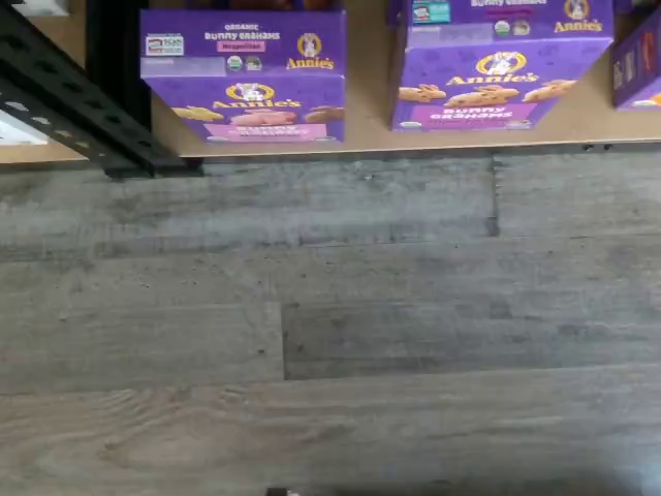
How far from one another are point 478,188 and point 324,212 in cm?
17.0

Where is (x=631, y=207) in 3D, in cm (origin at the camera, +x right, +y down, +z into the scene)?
(31.4, -5.6, 67.3)

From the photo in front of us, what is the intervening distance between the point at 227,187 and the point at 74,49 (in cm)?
20.2

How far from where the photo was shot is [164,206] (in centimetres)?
68.8

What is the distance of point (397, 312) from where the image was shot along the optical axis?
2.192ft

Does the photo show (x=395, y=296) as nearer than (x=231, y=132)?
No

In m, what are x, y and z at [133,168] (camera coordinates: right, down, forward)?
(-0.218, -0.096, 0.662)

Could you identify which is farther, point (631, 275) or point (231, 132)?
point (631, 275)

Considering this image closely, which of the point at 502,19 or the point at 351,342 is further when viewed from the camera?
the point at 351,342

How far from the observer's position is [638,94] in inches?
22.16

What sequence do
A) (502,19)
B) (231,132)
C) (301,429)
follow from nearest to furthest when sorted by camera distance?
(502,19)
(231,132)
(301,429)

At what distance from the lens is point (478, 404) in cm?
65.6

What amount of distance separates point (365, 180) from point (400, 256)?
0.093 meters

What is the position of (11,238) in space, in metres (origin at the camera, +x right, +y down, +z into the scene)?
(-0.360, -0.023, 0.689)

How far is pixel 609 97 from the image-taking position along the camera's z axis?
0.612m

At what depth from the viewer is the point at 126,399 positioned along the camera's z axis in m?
0.670

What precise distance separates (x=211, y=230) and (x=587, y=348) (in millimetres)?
421

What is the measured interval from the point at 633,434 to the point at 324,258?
14.53 inches

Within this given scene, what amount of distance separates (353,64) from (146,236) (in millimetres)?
289

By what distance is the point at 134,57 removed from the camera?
0.570m

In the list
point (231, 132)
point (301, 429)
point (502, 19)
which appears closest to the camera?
point (502, 19)

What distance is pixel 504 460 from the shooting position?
0.650 meters

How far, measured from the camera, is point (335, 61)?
0.416 metres
